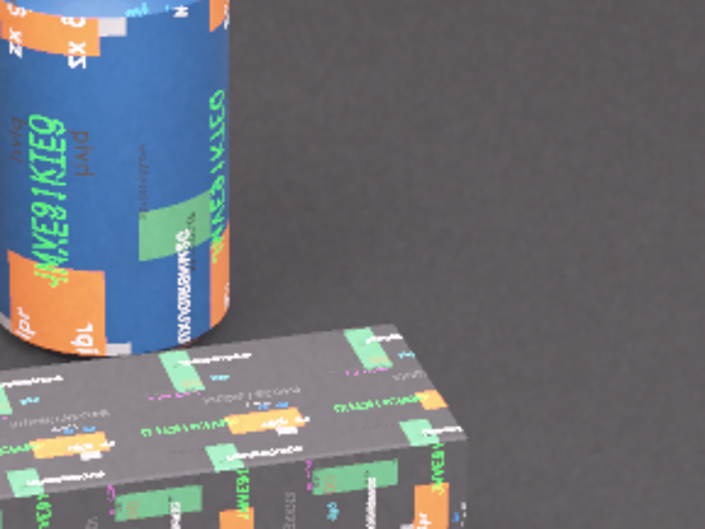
Determine whether the jar seen at x=106, y=113 is located at a distance greater than 40 cm from the camera. yes
Out of the point at x=237, y=69 and the point at x=8, y=49, which one is the farther away? point at x=237, y=69
Tell me the depth offset from the point at x=186, y=398 to the point at x=37, y=159. (in cm) 13.5
What distance separates the point at x=315, y=301 from the camera? (in cm) 107.3
How much distance lies between the jar seen at x=106, y=113 and the point at x=8, y=49, point to point? (in cm) 3.5
What depth does the camera see the point at x=340, y=388 at? (in cm) 87.2
The point at x=254, y=349 — depth? (in cm) 89.0
